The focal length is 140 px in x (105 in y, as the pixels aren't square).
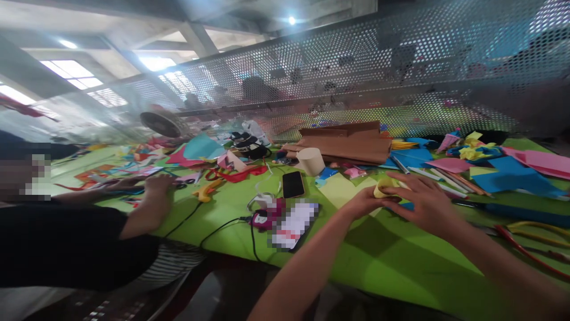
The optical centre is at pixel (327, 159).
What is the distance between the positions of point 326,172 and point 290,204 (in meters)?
0.18

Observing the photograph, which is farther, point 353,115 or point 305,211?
point 353,115

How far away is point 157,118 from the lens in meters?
0.69

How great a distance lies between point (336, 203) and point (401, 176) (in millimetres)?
214

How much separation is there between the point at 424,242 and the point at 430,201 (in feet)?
0.53

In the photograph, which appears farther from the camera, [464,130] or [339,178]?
[464,130]

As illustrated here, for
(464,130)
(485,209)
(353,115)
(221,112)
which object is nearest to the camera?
(485,209)

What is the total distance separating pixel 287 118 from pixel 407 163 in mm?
996

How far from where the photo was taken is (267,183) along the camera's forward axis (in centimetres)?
53.3

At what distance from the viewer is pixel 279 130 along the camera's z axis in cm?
94.1

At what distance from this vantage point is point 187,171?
0.72 m

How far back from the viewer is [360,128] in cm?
62.8

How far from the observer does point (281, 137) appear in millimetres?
842

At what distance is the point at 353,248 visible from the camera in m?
0.30

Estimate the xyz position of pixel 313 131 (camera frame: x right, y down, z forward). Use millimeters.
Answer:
(-68, -184, 693)

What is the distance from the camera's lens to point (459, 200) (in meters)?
0.37

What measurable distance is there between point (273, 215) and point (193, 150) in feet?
2.47

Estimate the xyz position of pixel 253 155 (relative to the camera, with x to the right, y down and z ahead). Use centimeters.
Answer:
(-38.1, -3.3, 72.9)

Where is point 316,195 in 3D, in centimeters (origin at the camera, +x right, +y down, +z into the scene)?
(-3.3, 14.5, 43.8)

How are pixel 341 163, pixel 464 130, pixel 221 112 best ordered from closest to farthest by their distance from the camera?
pixel 341 163 → pixel 464 130 → pixel 221 112

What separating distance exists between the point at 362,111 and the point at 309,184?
0.80 meters

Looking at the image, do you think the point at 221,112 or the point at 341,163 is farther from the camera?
the point at 221,112

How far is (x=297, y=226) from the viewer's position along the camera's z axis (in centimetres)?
40.5
